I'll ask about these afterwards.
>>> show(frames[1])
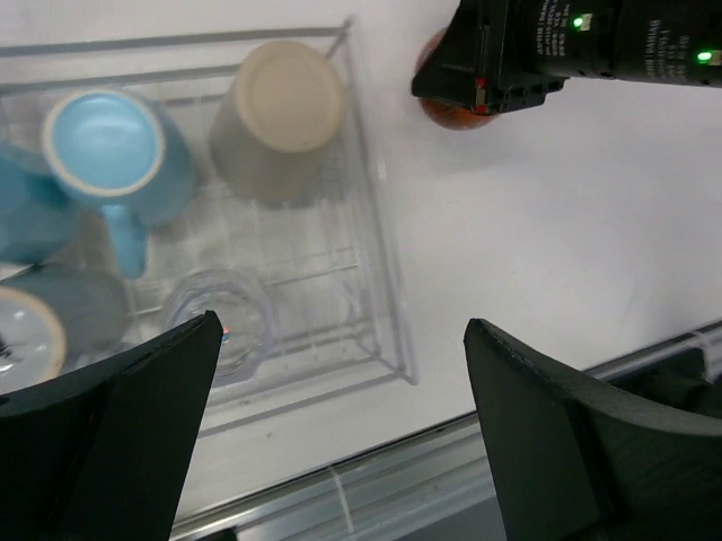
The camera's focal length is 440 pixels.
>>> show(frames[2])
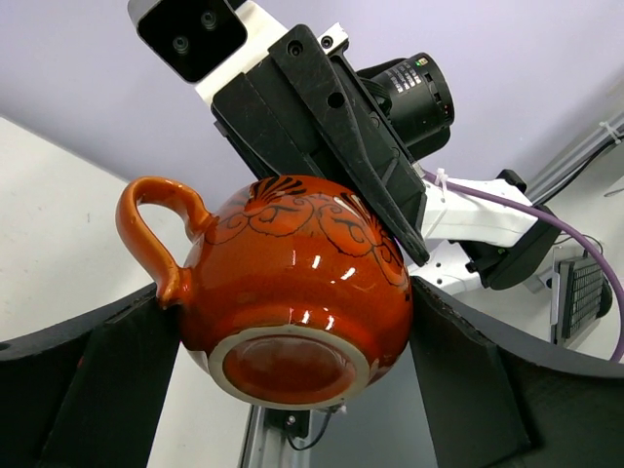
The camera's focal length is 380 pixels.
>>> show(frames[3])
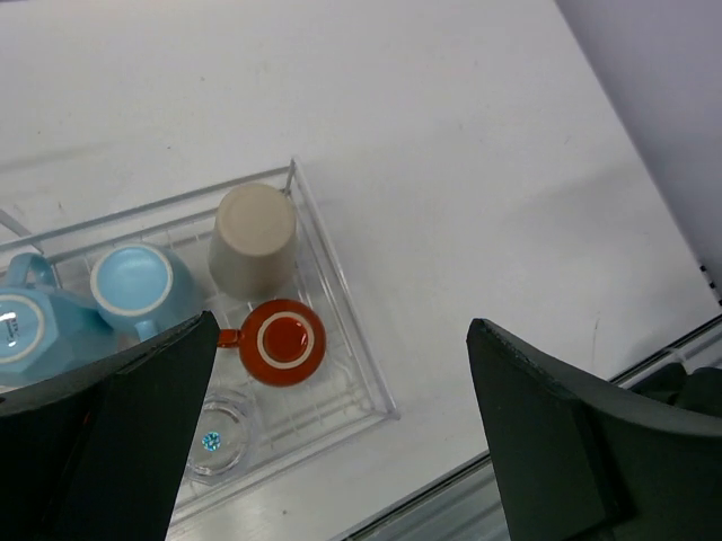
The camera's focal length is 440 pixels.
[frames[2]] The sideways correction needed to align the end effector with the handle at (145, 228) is 4.7 cm to the left.
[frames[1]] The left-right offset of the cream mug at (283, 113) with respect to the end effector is 3.6 cm to the left.
